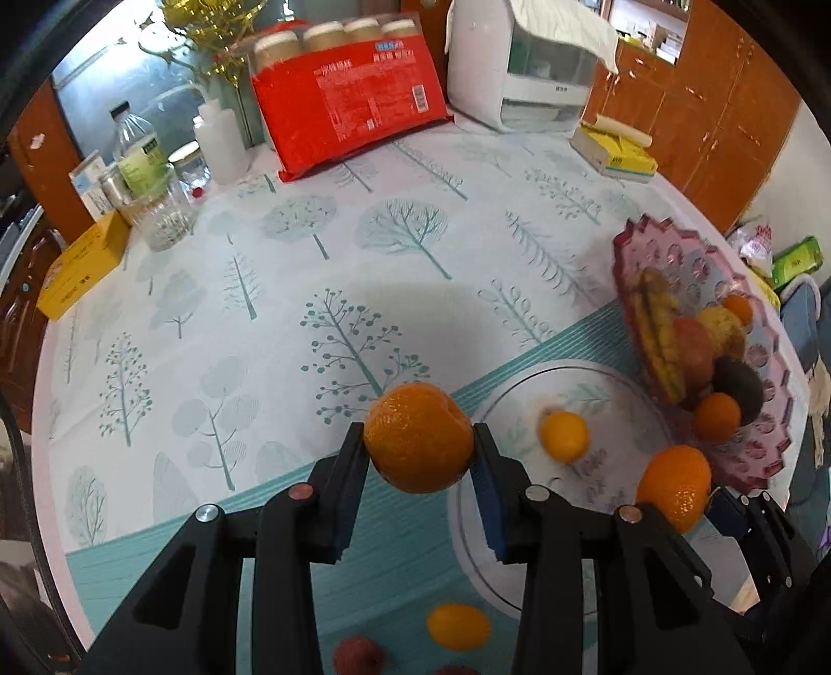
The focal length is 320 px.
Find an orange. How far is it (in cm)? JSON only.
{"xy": [416, 434], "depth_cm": 9.5}
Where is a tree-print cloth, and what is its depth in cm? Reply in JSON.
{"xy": [451, 256], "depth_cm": 27.9}
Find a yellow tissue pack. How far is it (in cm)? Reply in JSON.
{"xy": [610, 153], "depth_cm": 34.7}
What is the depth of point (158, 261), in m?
0.28
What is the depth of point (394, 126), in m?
0.36
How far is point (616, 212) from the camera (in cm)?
33.7
